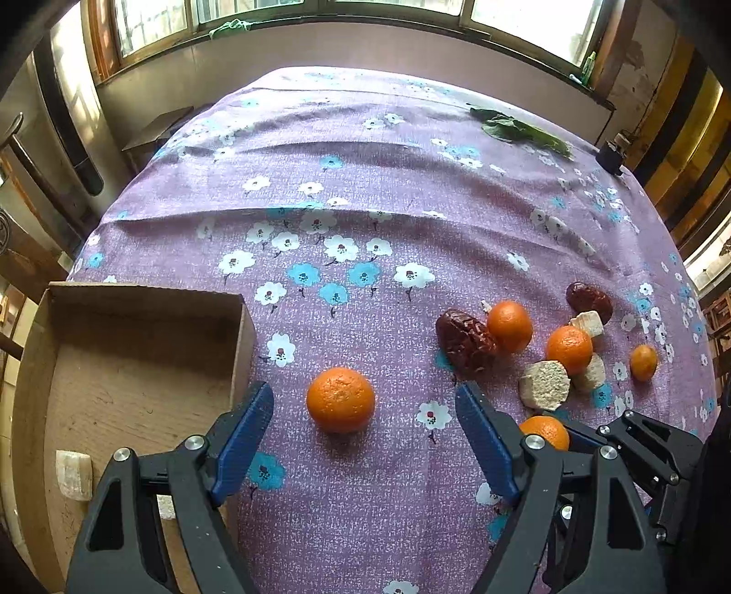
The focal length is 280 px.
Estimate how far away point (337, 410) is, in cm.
12.9
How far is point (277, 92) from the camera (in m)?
0.354
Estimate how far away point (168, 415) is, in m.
0.130
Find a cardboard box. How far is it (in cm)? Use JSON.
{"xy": [136, 301], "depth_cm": 14.0}
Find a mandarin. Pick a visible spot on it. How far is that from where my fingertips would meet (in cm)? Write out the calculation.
Where the fingertips would meet: at (364, 381), depth ≈ 13.1 cm
Mandarin: at (340, 400), depth ≈ 13.0 cm
Forward = object depth − fingertip depth = 13.0 − 13.1 = -0.1 cm
Right of the fingertips ≈ -1.2 cm
Down from the fingertips ≈ 1.0 cm
Total distance = √(forward² + right² + down²) = √((-0.1)² + (-1.2)² + 1.0²) = 1.6 cm
